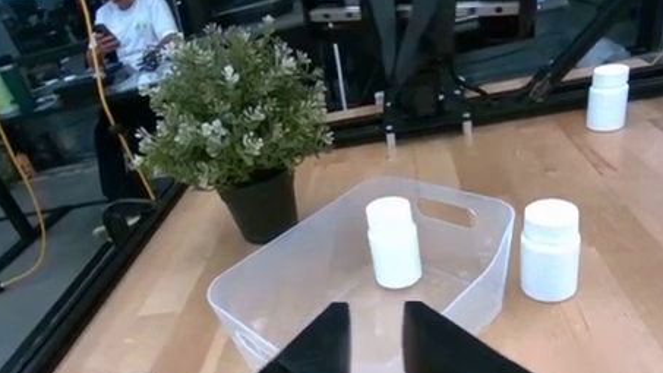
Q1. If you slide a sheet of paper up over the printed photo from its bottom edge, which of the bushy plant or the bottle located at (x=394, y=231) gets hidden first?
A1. the bottle

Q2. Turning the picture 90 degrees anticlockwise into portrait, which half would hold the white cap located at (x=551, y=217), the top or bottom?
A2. top

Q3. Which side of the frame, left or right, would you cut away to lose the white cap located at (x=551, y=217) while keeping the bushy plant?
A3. right

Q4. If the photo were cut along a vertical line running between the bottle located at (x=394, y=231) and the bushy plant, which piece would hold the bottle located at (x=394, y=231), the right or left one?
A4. right

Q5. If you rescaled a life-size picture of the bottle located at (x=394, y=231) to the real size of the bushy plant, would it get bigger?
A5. yes

